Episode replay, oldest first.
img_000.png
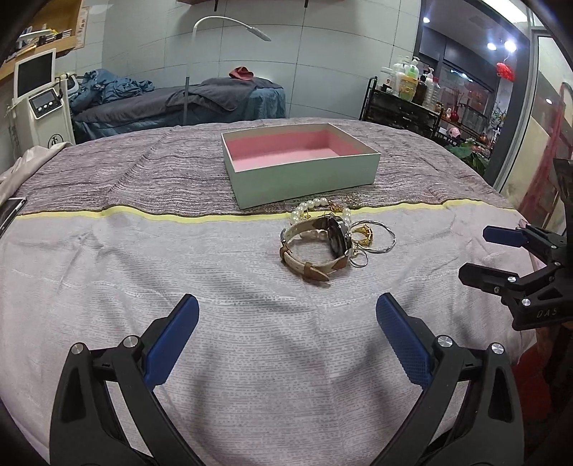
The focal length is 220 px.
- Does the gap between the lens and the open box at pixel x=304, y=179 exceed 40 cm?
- No.
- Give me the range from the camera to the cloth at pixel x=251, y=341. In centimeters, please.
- Relative to the camera, the cloth at pixel x=251, y=341 sits at a depth of 13.3 cm.
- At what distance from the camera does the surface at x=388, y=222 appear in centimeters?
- The distance from the camera to the surface at x=388, y=222 is 23.7 cm.
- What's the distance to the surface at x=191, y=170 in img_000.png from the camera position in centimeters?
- As far as I can tell, the surface at x=191, y=170 in img_000.png is 30.9 cm from the camera.
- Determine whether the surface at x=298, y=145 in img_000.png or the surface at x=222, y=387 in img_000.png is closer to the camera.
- Looking at the surface at x=298, y=145 in img_000.png and the surface at x=222, y=387 in img_000.png, the camera sits closer to the surface at x=222, y=387 in img_000.png.
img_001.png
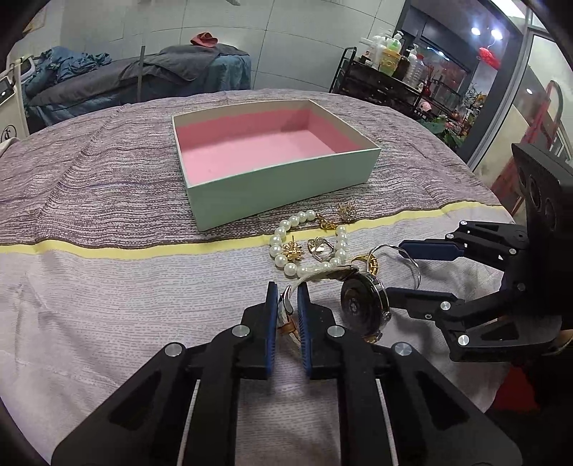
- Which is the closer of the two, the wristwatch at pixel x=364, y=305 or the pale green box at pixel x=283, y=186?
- Between the wristwatch at pixel x=364, y=305 and the pale green box at pixel x=283, y=186, the lens is nearest to the wristwatch.
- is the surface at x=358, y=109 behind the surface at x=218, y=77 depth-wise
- No.
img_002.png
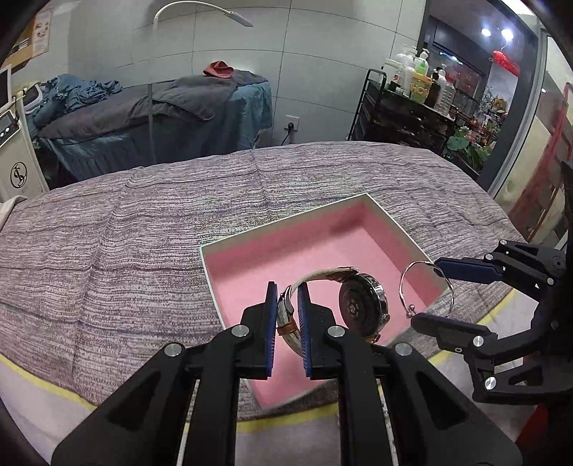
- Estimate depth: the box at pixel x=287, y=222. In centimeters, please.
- From the viewpoint of this photo, the box at pixel x=287, y=222 is 22.1 cm away.
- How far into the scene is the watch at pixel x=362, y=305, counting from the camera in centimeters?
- The range from the camera to the watch at pixel x=362, y=305 is 11.5 cm.
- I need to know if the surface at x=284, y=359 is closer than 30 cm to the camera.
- Yes.
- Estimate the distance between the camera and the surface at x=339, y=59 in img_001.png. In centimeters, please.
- The estimated depth of the surface at x=339, y=59 in img_001.png from the camera is 100.6 cm.
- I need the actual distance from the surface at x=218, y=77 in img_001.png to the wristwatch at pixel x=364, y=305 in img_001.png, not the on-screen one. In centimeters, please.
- The estimated distance from the wristwatch at pixel x=364, y=305 in img_001.png to the surface at x=218, y=77 in img_001.png is 93.3 cm.
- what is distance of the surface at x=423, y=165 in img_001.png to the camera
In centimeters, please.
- The z-distance from the camera to the surface at x=423, y=165 in img_001.png is 31.9 cm.
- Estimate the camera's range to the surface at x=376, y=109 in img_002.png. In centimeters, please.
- Measured from the camera, the surface at x=376, y=109 in img_002.png is 69.3 cm away.
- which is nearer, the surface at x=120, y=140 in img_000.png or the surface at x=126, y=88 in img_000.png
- Out of the surface at x=120, y=140 in img_000.png and the surface at x=126, y=88 in img_000.png, closest to the camera is the surface at x=120, y=140 in img_000.png.
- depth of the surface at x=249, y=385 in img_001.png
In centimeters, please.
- The surface at x=249, y=385 in img_001.png has a depth from the camera of 10.0 cm.
